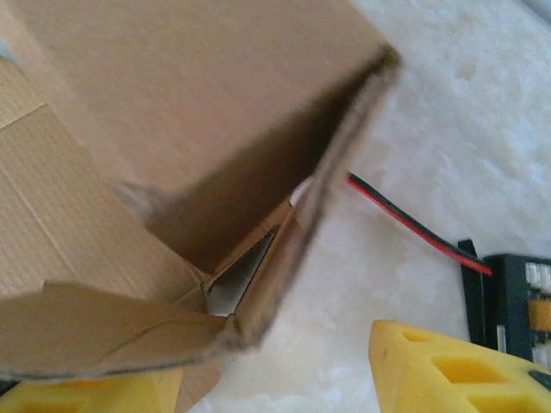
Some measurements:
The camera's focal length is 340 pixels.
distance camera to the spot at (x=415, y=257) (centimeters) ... 20.6
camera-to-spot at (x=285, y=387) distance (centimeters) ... 18.1
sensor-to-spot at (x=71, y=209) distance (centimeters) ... 18.9
